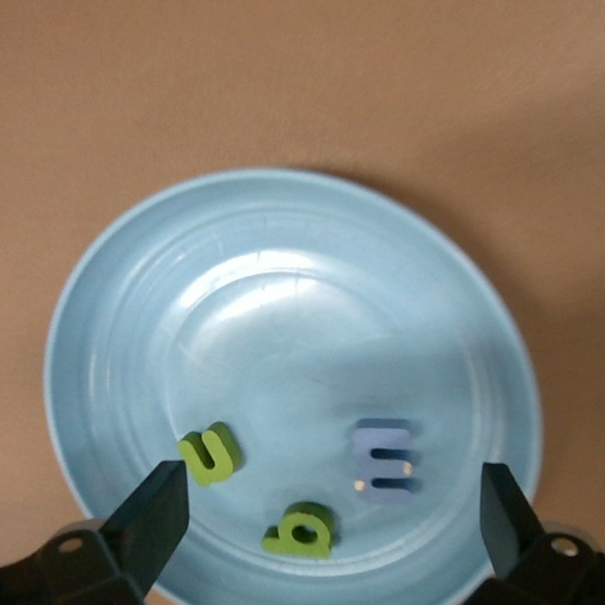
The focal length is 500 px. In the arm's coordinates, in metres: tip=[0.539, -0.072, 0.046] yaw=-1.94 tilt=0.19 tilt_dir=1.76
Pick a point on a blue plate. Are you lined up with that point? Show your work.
Blue plate: at (285, 306)
Spot straight below the gripper: (356, 432)
Error right in the picture ~ -0.029 m
Error up in the picture ~ 0.052 m
Picture right, in the arm's axes = (cos(yaw), sin(yaw)) = (cos(-1.94), sin(-1.94)) = (-0.361, -0.933)
Picture up, in the arm's axes = (-sin(yaw), cos(yaw)) = (0.933, -0.361)
Move = error right * picture right + error up * picture up = -0.029 * (-0.361, -0.933) + 0.052 * (0.933, -0.361) = (0.059, 0.008) m
New position = tip + move = (0.539, -0.072) + (0.059, 0.008) = (0.598, -0.064) m
Length of the move = sqrt(0.059**2 + 0.008**2) = 0.060 m
Lined up (within 0.02 m)? 0.060 >= 0.02, so no
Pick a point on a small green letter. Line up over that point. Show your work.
Small green letter: at (302, 533)
Spot straight below the gripper: (356, 432)
Error right in the picture ~ -0.027 m
Error up in the picture ~ -0.053 m
Picture right, in the arm's axes = (cos(yaw), sin(yaw)) = (cos(-1.94), sin(-1.94)) = (-0.361, -0.933)
Picture up, in the arm's axes = (-sin(yaw), cos(yaw)) = (0.933, -0.361)
Move = error right * picture right + error up * picture up = -0.027 * (-0.361, -0.933) + (-0.053) * (0.933, -0.361) = (-0.040, 0.044) m
New position = tip + move = (0.539, -0.072) + (-0.040, 0.044) = (0.499, -0.028) m
Length of the move = sqrt((-0.040)**2 + 0.044**2) = 0.059 m
Lined up before moving (within 0.02 m)? 0.059 >= 0.02, so no
